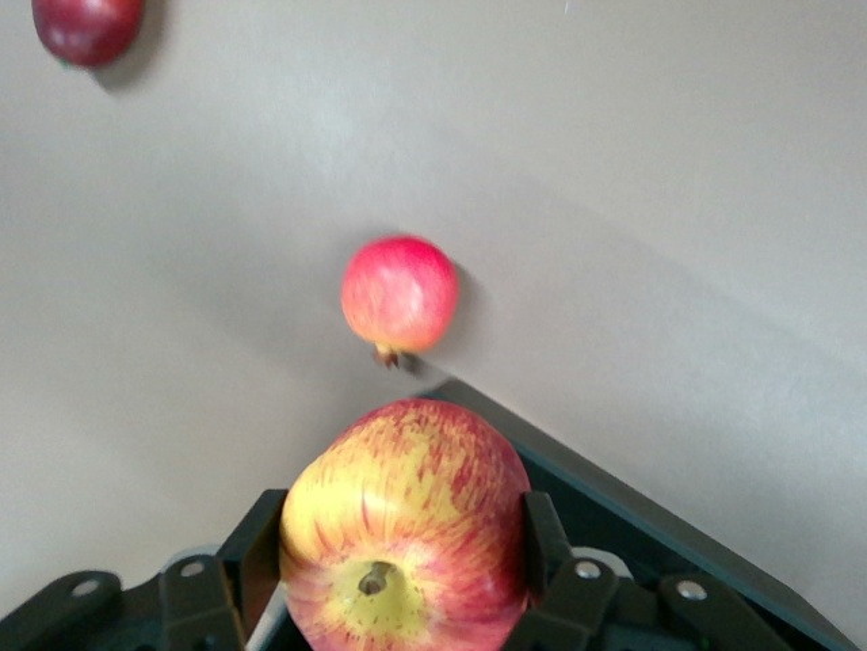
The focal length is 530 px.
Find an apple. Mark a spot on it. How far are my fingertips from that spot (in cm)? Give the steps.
Where the fingertips would meet: at (404, 529), depth ~ 16.4 cm
Apple: at (401, 522), depth ~ 11.9 cm
Ahead = object depth - fingertip depth = 11.9 - 16.4 = -4.5 cm
Right of the fingertips ~ 0.2 cm
Down from the fingertips ~ -1.9 cm
Distance = sqrt(ahead**2 + right**2 + down**2) = sqrt((-4.5)**2 + 0.2**2 + (-1.9)**2) = 4.9 cm
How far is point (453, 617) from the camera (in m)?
0.120
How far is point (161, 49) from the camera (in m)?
0.401
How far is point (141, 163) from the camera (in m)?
0.413
